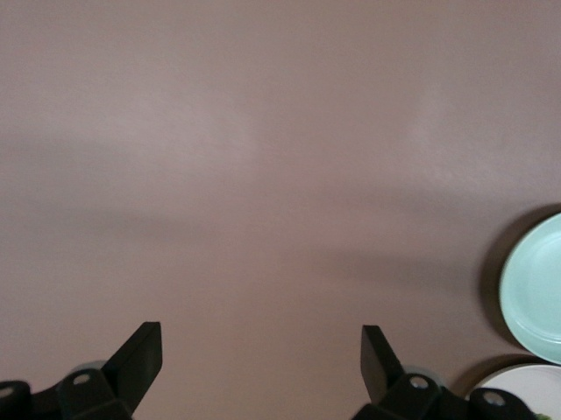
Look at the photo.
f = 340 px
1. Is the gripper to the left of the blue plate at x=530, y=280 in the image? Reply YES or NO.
YES
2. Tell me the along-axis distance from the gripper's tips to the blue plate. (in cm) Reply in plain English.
24.8 centimetres ahead.
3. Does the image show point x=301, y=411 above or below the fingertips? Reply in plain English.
Point x=301, y=411 appears below the fingertips in the image.
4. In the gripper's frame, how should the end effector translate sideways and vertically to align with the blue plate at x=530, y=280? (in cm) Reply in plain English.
Move the gripper 31.4 centimetres to the right and 4.2 centimetres down.
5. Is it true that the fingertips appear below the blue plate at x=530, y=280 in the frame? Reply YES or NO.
YES.
